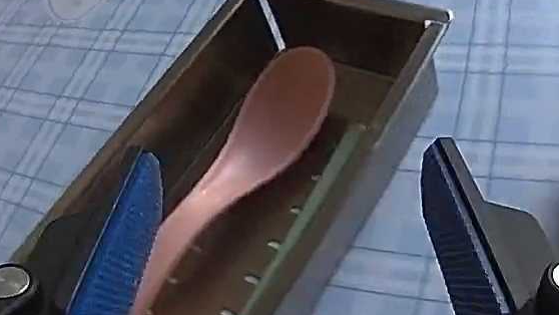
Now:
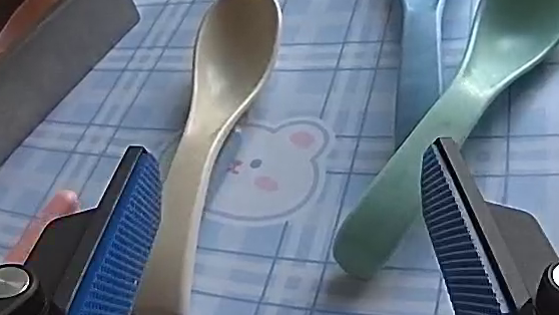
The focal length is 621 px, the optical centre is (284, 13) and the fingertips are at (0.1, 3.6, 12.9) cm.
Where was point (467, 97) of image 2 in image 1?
out of view
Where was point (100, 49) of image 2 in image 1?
[404, 145]
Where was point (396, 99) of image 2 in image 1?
out of view
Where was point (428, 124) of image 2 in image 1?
out of view
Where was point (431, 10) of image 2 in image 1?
out of view
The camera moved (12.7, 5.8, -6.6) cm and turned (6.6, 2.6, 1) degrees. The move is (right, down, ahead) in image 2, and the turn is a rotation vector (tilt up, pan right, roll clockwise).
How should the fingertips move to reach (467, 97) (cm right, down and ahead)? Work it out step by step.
Same point in image 1: out of view, so can't triangulate
Depth ~ 18.6 cm
Right of the camera ~ 5.7 cm
Down from the camera ~ 2.6 cm
Offset = (right, down, depth) - fingertips = (5.7, 2.6, 18.6) - (0.1, 3.6, 12.9) = (5.6, -1.0, 5.7) cm
Is that point where the fingertips would close? no
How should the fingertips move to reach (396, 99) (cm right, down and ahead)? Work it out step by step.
Same point in image 1: out of view, so can't triangulate
Depth ~ 19.9 cm
Right of the camera = (x - centre x) * depth / focal length = (396 - 284) * 19.9 / 621 = 3.6 cm
Down from the camera = (y - centre y) * depth / focal length = (99 - 13) * 19.9 / 621 = 2.8 cm
Offset = (right, down, depth) - fingertips = (3.6, 2.8, 19.9) - (0.1, 3.6, 12.9) = (3.5, -0.8, 7.0) cm
Is that point where the fingertips would close? no
